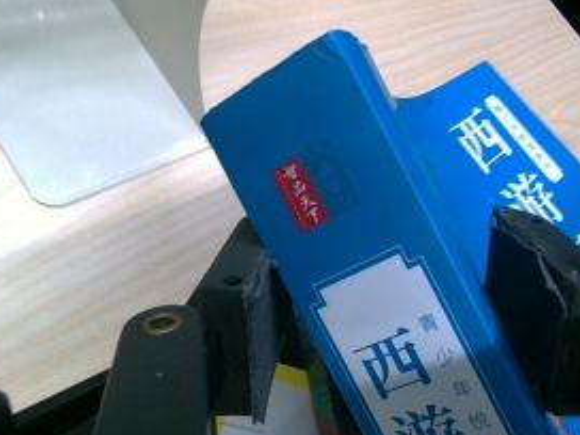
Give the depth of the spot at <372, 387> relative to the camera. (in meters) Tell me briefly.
Estimated at 0.083 metres.
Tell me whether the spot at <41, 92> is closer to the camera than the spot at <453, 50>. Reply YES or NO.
YES
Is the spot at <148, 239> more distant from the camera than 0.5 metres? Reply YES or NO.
NO
